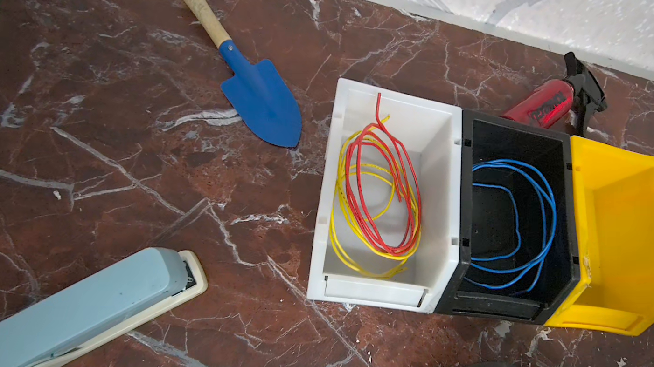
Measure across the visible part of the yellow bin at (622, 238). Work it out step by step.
True span ~ 18.2 cm
Edges: (611, 332), (636, 153)
Apparent span = sqrt((636 - 611)**2 + (332 - 153)**2) = 181 px
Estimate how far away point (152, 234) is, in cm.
29.1
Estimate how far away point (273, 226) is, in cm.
31.6
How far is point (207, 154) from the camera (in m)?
0.318
